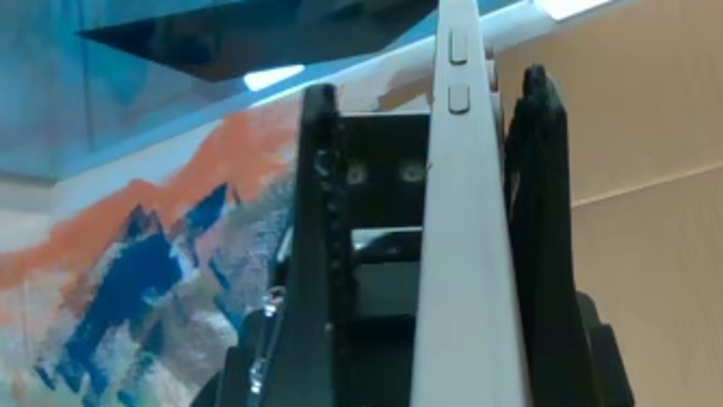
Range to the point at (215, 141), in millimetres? Approximately 1075 millimetres.
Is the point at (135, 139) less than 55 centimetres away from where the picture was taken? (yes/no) No
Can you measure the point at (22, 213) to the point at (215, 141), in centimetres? approx 39.6 centimetres
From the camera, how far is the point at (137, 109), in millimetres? 1048 millimetres.
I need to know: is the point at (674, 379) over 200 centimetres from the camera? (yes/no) No
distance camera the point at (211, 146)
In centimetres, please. It's roughly 107.7 centimetres from the lens.
